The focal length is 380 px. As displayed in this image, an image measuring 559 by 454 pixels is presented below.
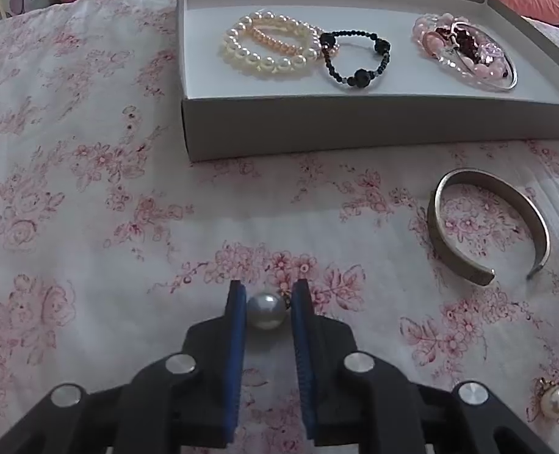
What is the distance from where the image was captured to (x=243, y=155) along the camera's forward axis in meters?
0.167

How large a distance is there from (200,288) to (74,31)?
9.87 inches

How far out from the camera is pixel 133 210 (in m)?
0.148

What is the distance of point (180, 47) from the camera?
7.07 inches

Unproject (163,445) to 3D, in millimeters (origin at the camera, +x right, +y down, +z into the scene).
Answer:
(-19, 36, 52)

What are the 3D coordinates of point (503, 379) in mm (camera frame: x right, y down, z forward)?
(86, 60, 118)

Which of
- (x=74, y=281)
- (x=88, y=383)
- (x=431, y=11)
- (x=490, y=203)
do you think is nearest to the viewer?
(x=88, y=383)

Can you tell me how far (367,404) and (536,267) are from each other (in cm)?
13.0

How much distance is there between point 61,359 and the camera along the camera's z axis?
10.9 cm

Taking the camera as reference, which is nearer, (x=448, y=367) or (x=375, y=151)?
(x=448, y=367)

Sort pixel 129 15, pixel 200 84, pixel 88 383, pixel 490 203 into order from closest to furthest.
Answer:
pixel 88 383
pixel 490 203
pixel 200 84
pixel 129 15

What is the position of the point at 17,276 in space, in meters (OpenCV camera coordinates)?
(-0.105, 0.022, 0.123)

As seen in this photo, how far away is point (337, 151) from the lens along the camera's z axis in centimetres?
17.8

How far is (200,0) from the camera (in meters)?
0.263

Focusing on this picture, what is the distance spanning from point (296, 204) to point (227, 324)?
76 millimetres

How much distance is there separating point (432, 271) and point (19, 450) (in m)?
0.147

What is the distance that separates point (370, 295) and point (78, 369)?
10.8 cm

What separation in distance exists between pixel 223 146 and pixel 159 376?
0.366 ft

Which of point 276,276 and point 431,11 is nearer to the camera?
point 276,276

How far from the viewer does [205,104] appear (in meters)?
0.139

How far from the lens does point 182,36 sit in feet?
0.626

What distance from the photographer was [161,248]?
0.139 metres

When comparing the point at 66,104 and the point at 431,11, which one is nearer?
the point at 66,104
